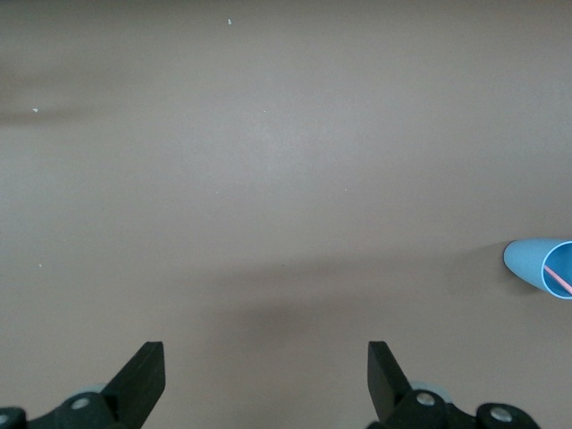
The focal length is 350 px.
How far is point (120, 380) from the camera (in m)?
0.117
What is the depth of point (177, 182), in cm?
54.4
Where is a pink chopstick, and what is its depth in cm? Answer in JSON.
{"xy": [557, 277], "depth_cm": 48.3}
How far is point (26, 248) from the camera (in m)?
0.557
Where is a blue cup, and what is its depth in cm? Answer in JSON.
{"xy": [527, 256], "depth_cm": 49.4}
